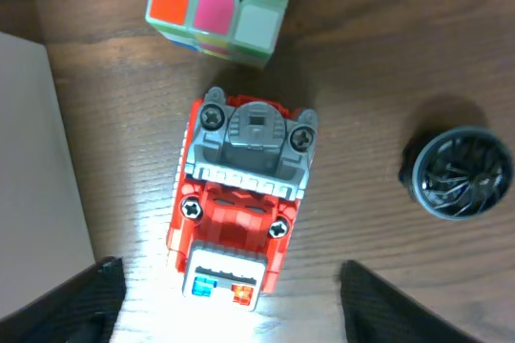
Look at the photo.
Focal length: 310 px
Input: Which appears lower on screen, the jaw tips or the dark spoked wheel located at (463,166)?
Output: The jaw tips
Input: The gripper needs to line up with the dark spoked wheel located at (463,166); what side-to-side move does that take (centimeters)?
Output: 12.6 right
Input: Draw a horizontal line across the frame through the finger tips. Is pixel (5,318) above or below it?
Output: Below
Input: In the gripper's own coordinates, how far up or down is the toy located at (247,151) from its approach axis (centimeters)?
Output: 2.2 up
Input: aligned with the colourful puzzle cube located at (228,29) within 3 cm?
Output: No
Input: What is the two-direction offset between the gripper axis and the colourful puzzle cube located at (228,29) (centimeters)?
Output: 0.1 left; 7.1 up
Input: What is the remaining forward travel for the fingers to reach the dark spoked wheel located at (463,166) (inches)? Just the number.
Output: 3.2
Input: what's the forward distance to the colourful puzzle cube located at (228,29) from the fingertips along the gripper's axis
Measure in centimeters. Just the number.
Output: 6.8
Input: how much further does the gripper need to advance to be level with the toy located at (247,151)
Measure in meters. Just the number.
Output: 0.054
